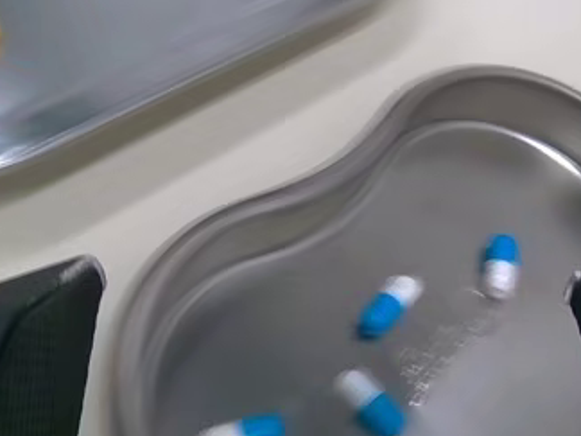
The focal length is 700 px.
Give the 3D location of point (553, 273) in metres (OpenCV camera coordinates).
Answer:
(0.078, 0.017, 0.207)

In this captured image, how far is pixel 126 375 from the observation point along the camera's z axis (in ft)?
0.47

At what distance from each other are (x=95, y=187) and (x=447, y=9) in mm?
144

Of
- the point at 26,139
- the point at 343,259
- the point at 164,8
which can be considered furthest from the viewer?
the point at 164,8

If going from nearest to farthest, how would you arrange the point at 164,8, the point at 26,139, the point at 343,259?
the point at 26,139 < the point at 343,259 < the point at 164,8

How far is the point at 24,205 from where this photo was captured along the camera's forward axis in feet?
0.60

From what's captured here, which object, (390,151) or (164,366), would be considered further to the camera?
(390,151)

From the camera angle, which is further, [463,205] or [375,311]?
[463,205]

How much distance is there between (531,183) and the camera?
0.723 ft

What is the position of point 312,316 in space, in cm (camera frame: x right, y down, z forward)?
(0.6, 2.6, 18.4)

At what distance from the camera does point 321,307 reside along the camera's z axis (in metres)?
0.19

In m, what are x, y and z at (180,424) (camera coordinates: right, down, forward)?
(-0.026, 0.048, 0.161)

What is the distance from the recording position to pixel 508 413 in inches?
7.20

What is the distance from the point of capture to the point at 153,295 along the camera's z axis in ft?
0.51

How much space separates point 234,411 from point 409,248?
70 millimetres

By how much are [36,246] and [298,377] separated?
0.07 metres

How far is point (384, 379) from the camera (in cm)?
18.0

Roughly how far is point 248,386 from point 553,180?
120 millimetres

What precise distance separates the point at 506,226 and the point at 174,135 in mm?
103

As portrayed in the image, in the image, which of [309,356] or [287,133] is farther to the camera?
[287,133]

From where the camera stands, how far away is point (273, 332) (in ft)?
0.59

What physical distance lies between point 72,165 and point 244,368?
73mm

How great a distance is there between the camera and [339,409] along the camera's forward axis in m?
0.17
